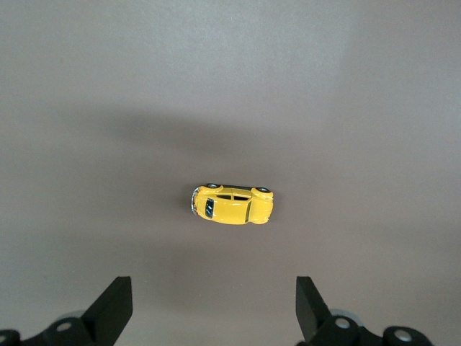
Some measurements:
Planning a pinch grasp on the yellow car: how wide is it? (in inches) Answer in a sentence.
In reality, the yellow car is 2.0 inches wide.
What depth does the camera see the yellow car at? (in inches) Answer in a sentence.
The distance from the camera to the yellow car comes out to 13.9 inches.
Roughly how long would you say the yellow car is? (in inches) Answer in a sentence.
The span of the yellow car along its longest direction is 4.2 inches.
